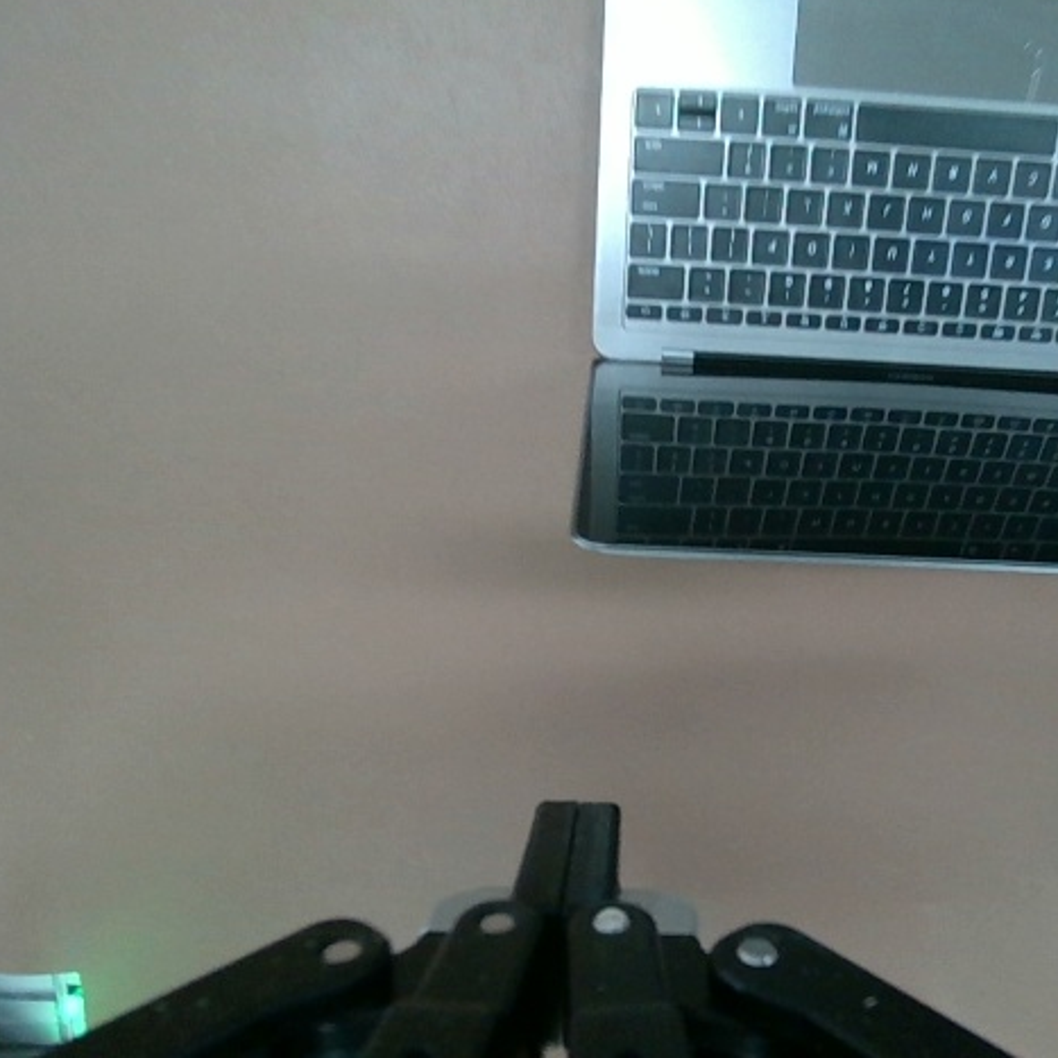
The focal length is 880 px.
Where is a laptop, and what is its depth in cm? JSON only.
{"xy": [920, 175], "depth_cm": 39.6}
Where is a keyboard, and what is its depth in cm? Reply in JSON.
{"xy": [785, 209], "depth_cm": 39.9}
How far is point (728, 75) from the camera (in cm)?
38.3
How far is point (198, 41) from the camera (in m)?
0.379
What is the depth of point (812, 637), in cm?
46.1
